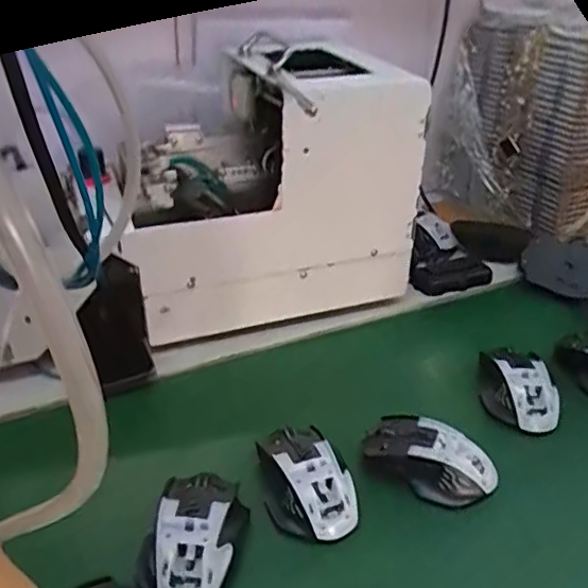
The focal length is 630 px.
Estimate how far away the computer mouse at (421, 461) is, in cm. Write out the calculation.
Endpoints: (380, 418), (490, 495)
Physical size: about 12.2 cm
Apparent size = sqrt((490 - 380)^2 + (495 - 418)^2) = 134 px
Depth = focal length * physical size / apparent size = 630 * 12.2 / 134 = 57.4 cm
